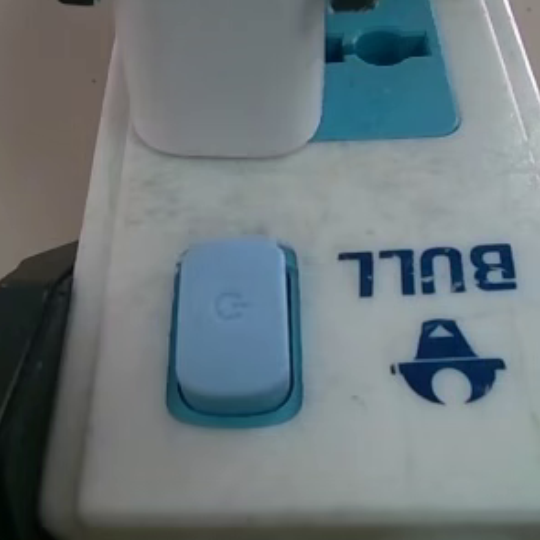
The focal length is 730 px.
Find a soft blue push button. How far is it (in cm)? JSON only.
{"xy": [233, 324], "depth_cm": 7.3}
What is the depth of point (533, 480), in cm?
6.5
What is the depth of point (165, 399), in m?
0.07
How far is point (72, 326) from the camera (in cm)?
7.7
